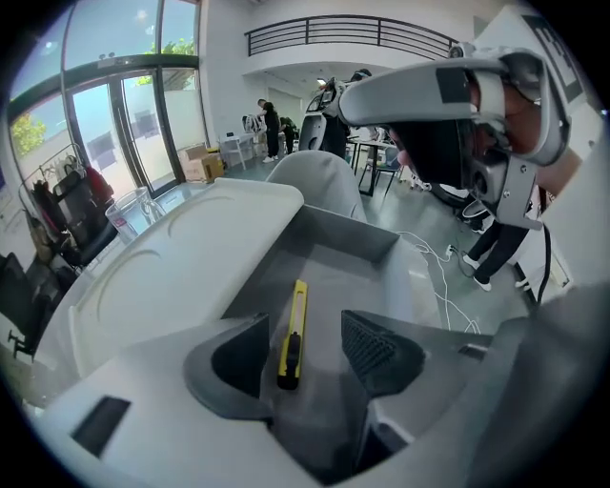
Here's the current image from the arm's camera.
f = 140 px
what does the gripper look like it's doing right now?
It looks to be reaching with open jaws to pick up the yellow and black cutter, or having just put it down.
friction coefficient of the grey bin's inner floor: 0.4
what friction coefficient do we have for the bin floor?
0.4
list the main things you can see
yellow and black cutter, grey bin, pale lid, chair, cardboard boxes, cables, glass doors, people
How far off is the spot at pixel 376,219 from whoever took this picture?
~1.54 m
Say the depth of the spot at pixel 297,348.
~0.10 m
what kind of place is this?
It's a bright, open indoor room with tall glass doors and a railed balcony above.
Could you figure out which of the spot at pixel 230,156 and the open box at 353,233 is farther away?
the spot at pixel 230,156
